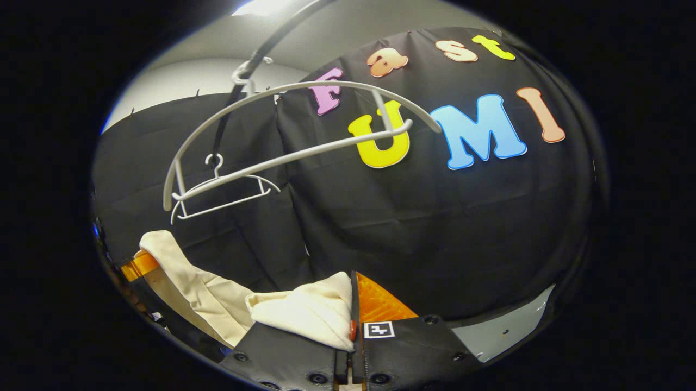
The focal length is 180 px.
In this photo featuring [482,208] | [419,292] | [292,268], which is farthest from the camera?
[292,268]

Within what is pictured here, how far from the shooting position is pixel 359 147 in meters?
0.77

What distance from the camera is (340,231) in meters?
0.87

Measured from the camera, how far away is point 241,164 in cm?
83.9

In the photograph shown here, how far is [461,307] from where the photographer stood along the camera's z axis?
1.916 feet

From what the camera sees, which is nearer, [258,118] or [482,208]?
[482,208]

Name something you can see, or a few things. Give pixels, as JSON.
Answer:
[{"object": "rail", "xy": [244, 70]}]

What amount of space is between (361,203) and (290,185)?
496 mm

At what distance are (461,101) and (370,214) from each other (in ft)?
2.29

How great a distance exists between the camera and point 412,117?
2.014 feet

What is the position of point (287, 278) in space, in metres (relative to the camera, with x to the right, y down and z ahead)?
(-0.351, 0.505, 0.841)

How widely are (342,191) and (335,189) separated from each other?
43 millimetres

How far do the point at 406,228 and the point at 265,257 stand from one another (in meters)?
0.72

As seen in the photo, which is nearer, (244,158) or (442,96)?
(442,96)

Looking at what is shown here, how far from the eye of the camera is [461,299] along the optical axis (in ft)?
1.90

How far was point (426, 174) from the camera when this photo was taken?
623mm

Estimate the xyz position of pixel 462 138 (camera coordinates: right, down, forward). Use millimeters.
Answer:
(425, -260, 514)

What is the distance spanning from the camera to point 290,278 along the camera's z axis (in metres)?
0.85
